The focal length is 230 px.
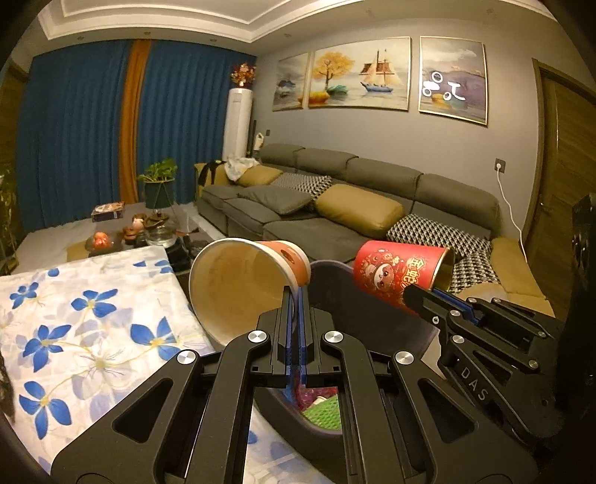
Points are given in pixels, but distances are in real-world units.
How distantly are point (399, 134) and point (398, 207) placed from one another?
73.5 cm

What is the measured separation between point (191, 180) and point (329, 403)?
10.978 ft

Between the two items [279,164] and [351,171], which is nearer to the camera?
[351,171]

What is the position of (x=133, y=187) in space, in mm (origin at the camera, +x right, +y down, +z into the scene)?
(-2169, -672, 2427)

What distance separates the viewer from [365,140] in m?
1.91

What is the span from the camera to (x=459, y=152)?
1312 millimetres

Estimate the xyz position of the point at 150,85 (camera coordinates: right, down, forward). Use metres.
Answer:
(-1.916, -2.002, 2.029)

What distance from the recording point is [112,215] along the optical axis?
1.20 m

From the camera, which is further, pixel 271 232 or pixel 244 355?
pixel 271 232

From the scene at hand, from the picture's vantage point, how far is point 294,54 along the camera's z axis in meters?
2.27

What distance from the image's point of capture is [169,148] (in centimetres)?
261.7

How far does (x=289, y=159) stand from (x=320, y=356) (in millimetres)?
2483

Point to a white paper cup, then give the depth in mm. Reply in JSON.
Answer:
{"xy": [238, 286], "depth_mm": 155}

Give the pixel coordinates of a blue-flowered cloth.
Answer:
(75, 335)

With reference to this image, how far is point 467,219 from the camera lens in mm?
1240

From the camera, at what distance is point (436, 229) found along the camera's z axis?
1.17m

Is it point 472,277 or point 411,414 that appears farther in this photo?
point 472,277

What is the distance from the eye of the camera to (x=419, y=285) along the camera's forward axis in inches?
5.70

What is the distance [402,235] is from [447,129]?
1.00m
